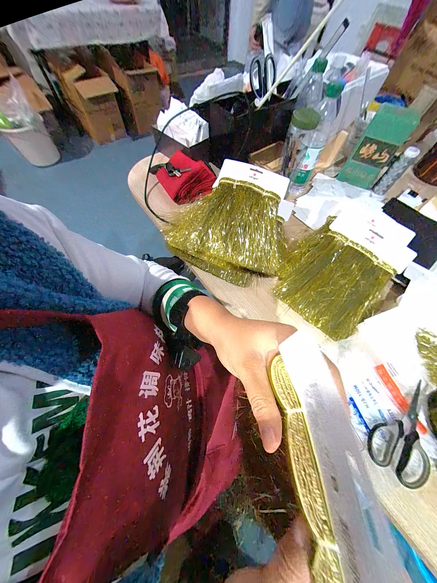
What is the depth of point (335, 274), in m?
0.35
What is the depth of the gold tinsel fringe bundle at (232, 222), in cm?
43.3
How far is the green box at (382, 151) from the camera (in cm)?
49.3
